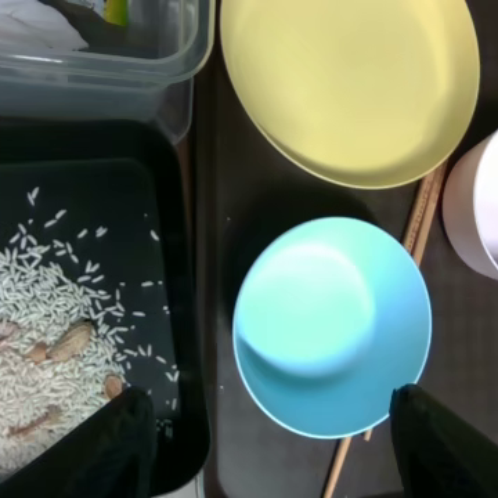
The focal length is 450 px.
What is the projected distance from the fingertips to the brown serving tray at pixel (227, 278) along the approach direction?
16.7 centimetres
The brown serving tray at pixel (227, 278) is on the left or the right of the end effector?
left
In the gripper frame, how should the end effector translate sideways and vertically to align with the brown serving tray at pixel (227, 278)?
left: 2.6 centimetres; down: 6.4 centimetres
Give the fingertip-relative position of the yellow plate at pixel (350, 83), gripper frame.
right: 5.4 centimetres; up: 4.0 centimetres; forward: 25.0 centimetres
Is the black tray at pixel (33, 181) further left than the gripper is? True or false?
true
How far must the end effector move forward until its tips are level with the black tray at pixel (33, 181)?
16.1 centimetres
